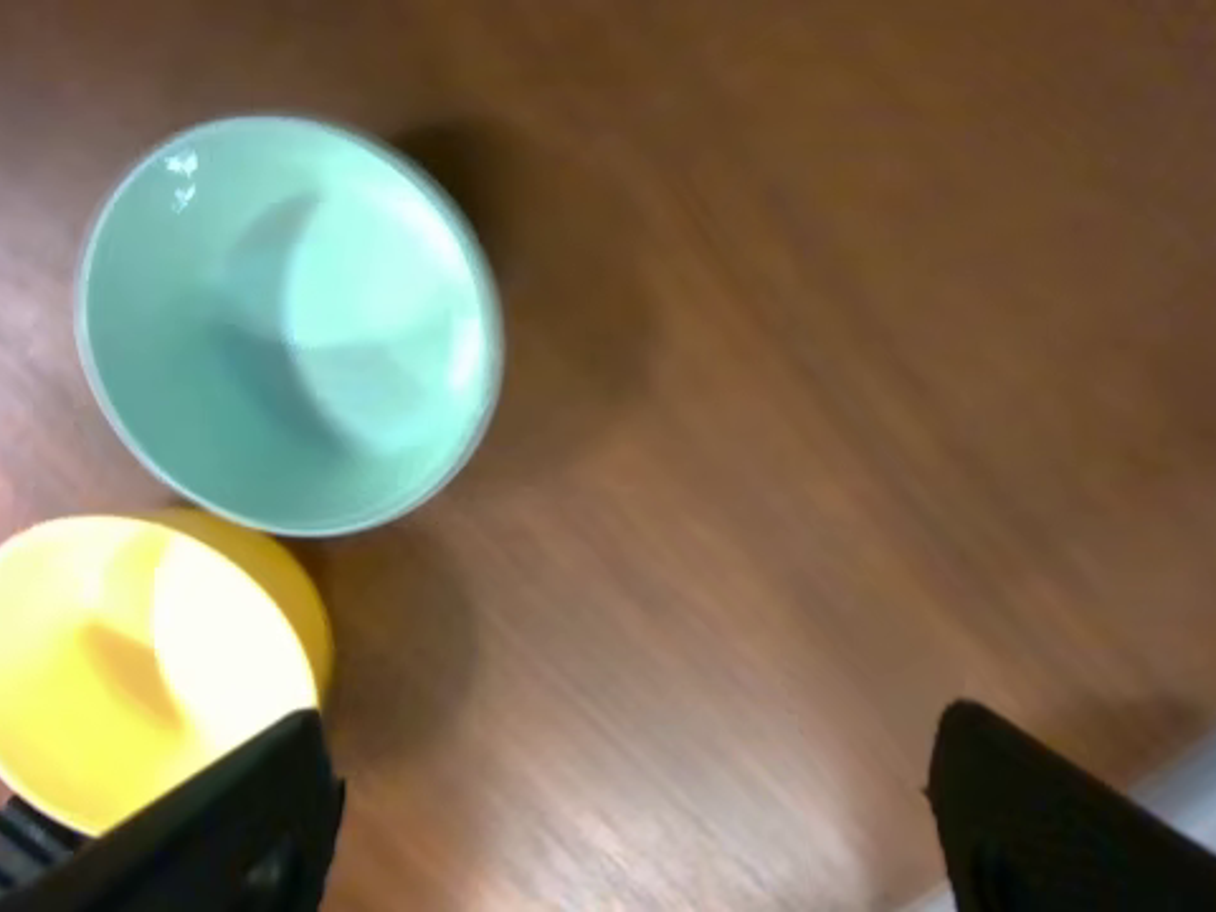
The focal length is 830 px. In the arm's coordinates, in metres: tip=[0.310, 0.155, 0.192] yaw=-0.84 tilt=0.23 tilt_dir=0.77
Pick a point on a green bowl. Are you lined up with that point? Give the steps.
Green bowl: pixel (290, 307)
Going straight down, the gripper lands at: (644, 424)
Gap right in the picture ≈ -0.122 m
Gap up in the picture ≈ 0.039 m
Picture right, in the arm's axes = (cos(yaw), sin(yaw)) = (cos(-0.84), sin(-0.84)) = (0.667, -0.745)
Picture up, in the arm's axes = (-sin(yaw), cos(yaw)) = (0.745, 0.667)
Move = gap right × picture right + gap up × picture up = -0.122 × (0.667, -0.745) + 0.039 × (0.745, 0.667) = (-0.052, 0.117) m
Goal = tip + move = (0.310, 0.155) + (-0.052, 0.117) = (0.258, 0.272) m
Length of the move = √((-0.052)² + 0.117²) = 0.128 m
Lined up (within 0.02 m)? 0.128 ≥ 0.02, so no
